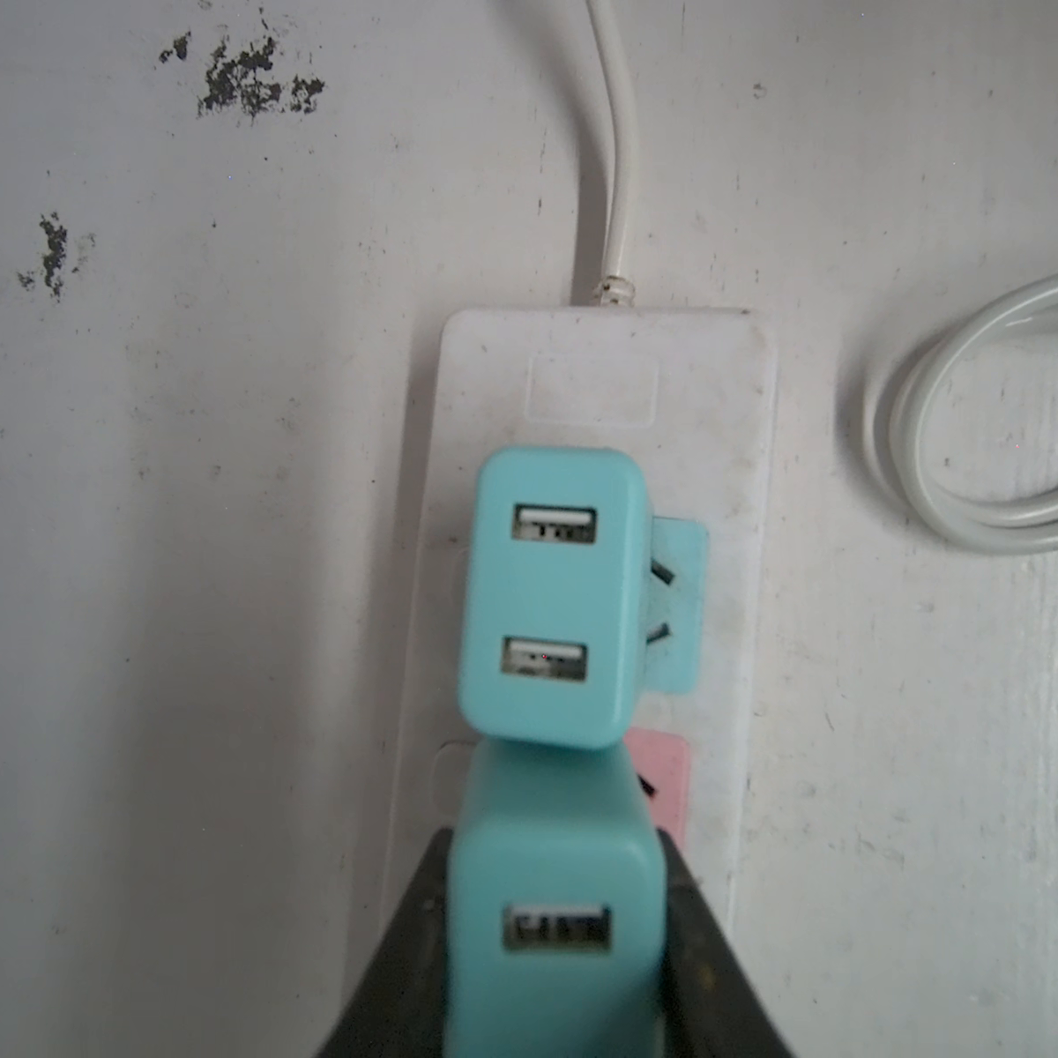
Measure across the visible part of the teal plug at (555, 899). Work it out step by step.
True size ~ 2.5 cm
Endpoints: (448, 897), (665, 902)
Size in pixels = sqrt((665 - 448)**2 + (902 - 897)**2) = 217 px
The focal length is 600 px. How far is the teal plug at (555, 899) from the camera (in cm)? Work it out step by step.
Depth = focal length * true size / size in pixels = 600 * 2.5 / 217 = 6.9 cm
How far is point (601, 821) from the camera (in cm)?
7.1
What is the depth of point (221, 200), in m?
0.196
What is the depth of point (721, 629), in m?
0.123
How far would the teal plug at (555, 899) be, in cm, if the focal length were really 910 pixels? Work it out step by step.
Depth = focal length * true size / size in pixels = 910 * 2.5 / 217 = 10.5 cm
